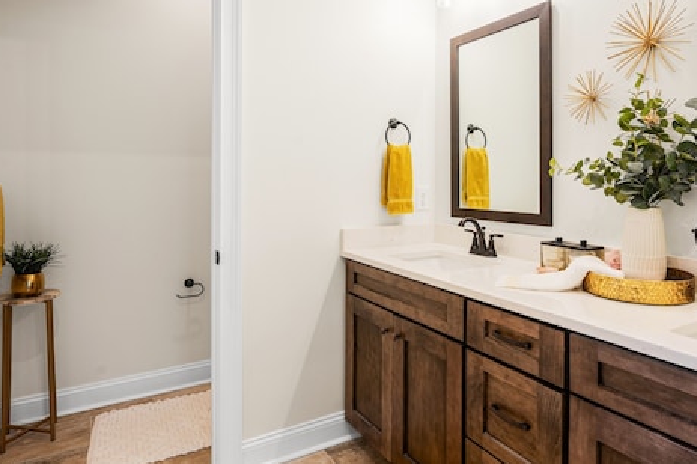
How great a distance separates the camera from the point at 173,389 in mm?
3081

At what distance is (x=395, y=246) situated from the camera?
8.01 ft

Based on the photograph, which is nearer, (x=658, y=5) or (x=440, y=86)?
(x=658, y=5)

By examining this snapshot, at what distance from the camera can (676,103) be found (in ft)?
4.92

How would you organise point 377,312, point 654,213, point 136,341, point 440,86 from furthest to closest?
point 136,341
point 440,86
point 377,312
point 654,213

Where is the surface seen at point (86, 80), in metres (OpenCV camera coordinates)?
(-1.38, -0.81, 2.74)

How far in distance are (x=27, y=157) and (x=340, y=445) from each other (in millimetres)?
2110

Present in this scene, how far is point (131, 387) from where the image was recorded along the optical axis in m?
2.96

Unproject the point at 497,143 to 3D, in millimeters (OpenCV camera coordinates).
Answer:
(680, -401, 2204)

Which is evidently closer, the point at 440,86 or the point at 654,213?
the point at 654,213

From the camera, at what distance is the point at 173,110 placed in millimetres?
2969

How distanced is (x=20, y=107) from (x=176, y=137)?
74 centimetres

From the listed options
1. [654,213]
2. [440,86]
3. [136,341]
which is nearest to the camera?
[654,213]

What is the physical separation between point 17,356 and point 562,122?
281 cm

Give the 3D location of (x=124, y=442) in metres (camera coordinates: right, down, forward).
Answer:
(-1.05, 0.99, 2.49)

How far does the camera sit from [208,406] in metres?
2.87

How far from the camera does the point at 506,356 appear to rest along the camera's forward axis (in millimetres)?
1405

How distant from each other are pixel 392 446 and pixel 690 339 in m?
1.28

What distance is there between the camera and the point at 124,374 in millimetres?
2949

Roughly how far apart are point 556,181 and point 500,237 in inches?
14.4

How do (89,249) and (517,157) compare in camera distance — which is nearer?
(517,157)

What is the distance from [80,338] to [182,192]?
3.11 feet

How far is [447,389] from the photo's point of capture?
1653mm
